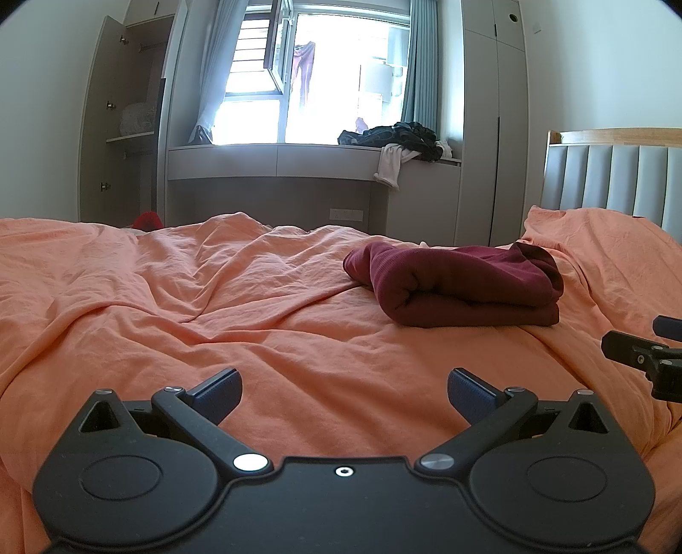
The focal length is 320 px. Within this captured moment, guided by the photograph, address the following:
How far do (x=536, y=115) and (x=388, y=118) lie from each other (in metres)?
1.287

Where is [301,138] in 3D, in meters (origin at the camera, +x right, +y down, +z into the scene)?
(-0.397, -1.372, 2.503)

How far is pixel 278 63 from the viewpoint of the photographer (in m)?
1.830

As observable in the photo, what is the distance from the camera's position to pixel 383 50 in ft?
7.710

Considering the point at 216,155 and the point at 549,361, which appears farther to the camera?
the point at 216,155

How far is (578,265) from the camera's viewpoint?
550 mm

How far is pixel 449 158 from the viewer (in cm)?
189.4

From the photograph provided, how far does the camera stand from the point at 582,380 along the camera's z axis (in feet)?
0.768

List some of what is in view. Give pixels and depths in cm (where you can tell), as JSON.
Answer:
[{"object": "wrinkled orange bed sheet", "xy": [213, 298], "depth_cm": 43.3}, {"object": "garment", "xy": [456, 284], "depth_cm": 26.2}, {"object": "wooden rail", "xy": [616, 138]}]

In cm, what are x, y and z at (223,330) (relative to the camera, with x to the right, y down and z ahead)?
(-11.4, 3.1, 27.9)

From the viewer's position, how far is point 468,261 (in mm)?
259

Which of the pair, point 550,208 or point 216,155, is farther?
point 216,155

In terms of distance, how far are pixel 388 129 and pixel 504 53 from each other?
3.896 feet

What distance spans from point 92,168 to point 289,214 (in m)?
1.536

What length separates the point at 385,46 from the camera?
233.2cm

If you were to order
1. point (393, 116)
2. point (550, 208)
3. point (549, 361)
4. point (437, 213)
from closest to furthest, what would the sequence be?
point (549, 361)
point (550, 208)
point (437, 213)
point (393, 116)

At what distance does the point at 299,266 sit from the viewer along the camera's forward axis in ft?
1.773

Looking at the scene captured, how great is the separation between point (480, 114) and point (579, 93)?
2.422ft
